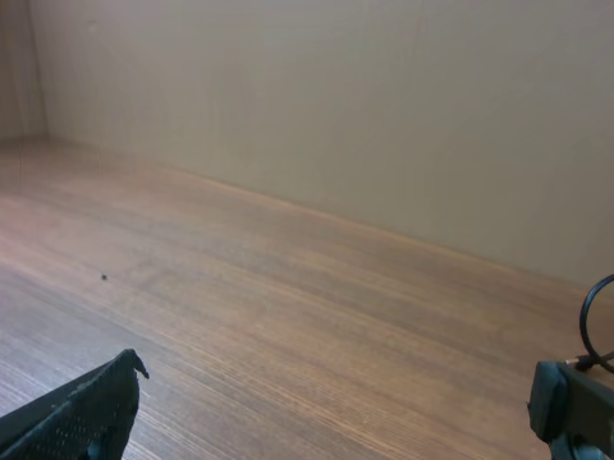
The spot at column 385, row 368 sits 0.374 m from the camera.
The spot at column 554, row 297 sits 0.510 m from the camera.
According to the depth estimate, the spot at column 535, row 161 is 0.520 m from the camera.
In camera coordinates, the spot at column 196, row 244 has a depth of 0.564 m.
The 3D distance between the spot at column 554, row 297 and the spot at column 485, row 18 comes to 0.365 m.
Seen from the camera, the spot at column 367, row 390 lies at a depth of 0.348 m.
